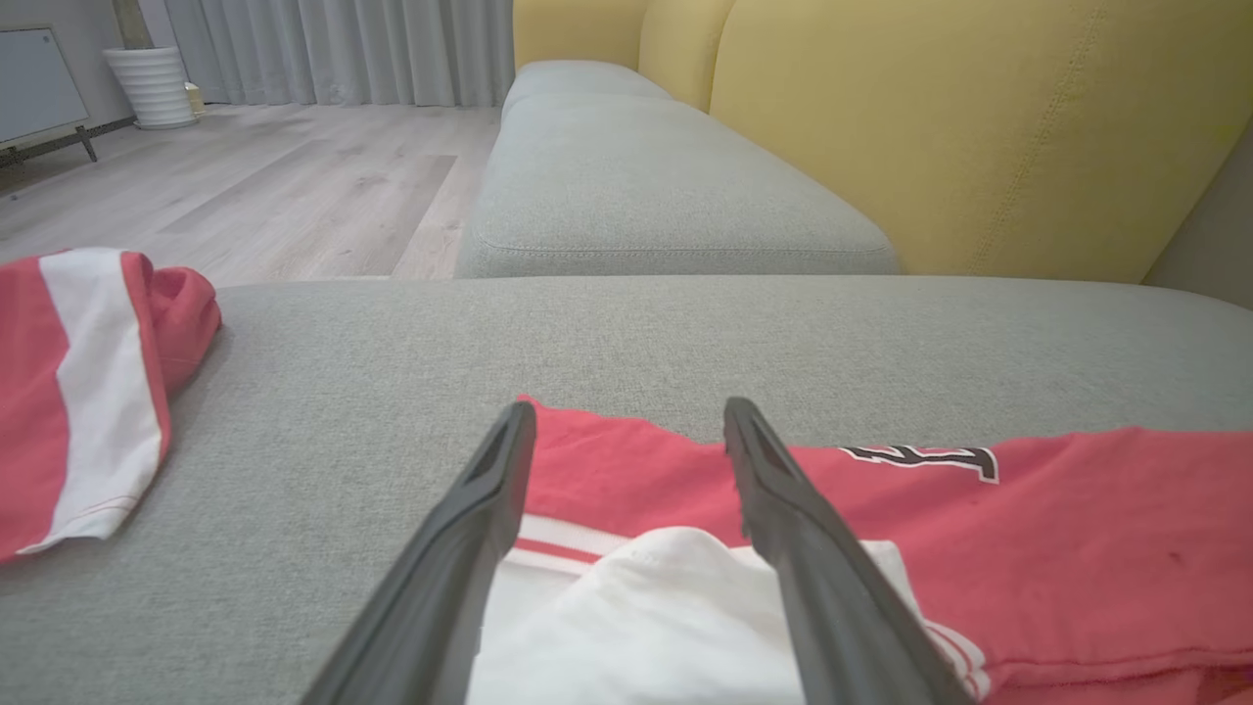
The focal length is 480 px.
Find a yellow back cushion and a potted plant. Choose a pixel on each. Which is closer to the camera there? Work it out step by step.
Yellow back cushion: at (1020, 125), depth ≈ 49.6 cm
Potted plant: at (145, 65), depth ≈ 219.3 cm
Comparison: 49.6 < 219.3
Closer: yellow back cushion
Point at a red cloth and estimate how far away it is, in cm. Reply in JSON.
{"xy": [111, 321], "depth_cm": 20.7}
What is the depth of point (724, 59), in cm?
128.7
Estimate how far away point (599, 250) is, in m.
0.530
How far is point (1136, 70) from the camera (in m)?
0.437
